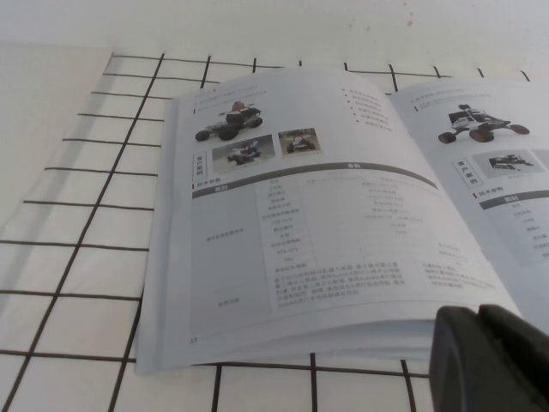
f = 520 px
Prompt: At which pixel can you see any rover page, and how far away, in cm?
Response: (506, 196), 39 centimeters

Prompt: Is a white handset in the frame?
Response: no

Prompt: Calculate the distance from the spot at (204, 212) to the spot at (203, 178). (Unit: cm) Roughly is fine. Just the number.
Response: 4

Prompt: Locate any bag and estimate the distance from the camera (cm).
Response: not visible

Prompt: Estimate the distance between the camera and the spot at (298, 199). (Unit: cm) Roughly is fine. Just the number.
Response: 34

